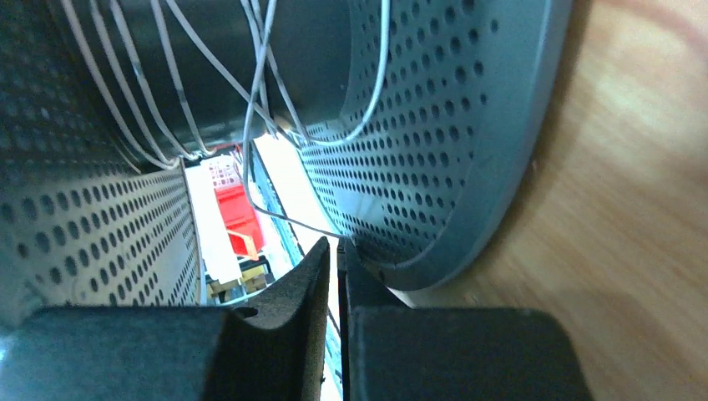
is pixel column 467, row 60 behind pixel column 145, row 134 depth-wise
Answer yes or no.
Answer:
No.
is pixel column 382, row 62 behind pixel column 607, row 357 depth-wise
Answer yes or no.
Answer:
Yes.
is pixel column 141, row 114 behind pixel column 300, row 315 depth-wise
Answer yes or no.
Answer:
Yes.
How far does pixel column 474, row 195 lie from the point of view of this shot? A rough figure will do.
Answer:
7 cm.
Can you measure pixel column 474, row 195 to pixel column 145, row 134? A rough figure will do.
Answer:
10 cm.
What's the length of the vector from pixel column 467, row 60 to pixel column 300, row 315? A rough figure will do.
Answer:
6 cm.
